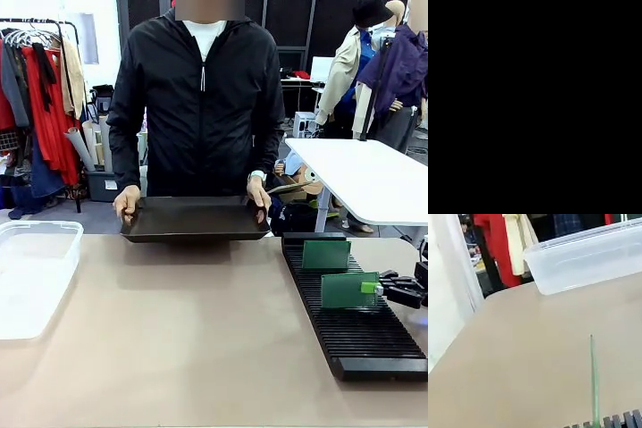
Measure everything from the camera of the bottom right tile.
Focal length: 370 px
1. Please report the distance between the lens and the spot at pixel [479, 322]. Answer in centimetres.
The camera is 76.3 cm from the spot at pixel [479, 322].
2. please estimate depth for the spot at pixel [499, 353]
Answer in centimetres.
The depth is 53.3 cm.
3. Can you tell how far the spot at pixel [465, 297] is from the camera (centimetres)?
Its depth is about 215.6 cm.
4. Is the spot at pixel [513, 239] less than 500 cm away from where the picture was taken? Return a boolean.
true
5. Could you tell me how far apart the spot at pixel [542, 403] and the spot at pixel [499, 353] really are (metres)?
0.200 m or so.
